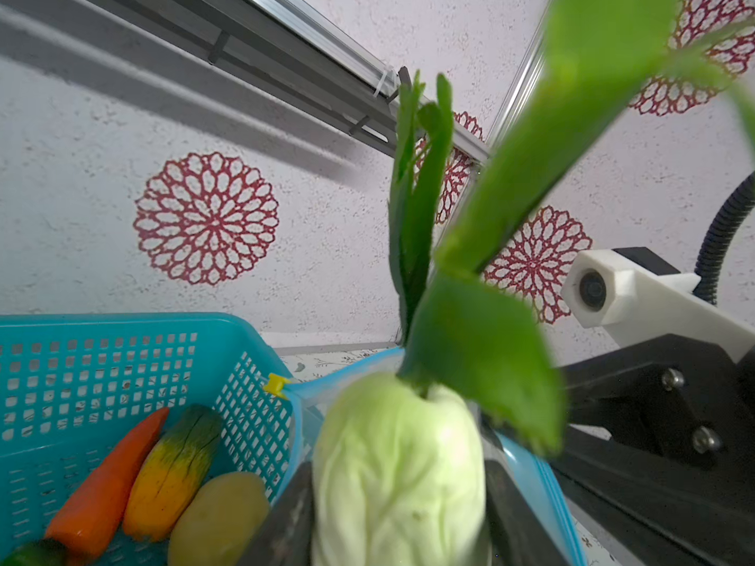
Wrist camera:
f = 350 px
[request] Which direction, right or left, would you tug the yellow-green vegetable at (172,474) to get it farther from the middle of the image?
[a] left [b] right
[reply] a
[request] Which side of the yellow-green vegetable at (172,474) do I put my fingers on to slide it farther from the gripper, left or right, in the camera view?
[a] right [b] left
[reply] a
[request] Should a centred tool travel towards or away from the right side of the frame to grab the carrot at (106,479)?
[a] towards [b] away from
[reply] b
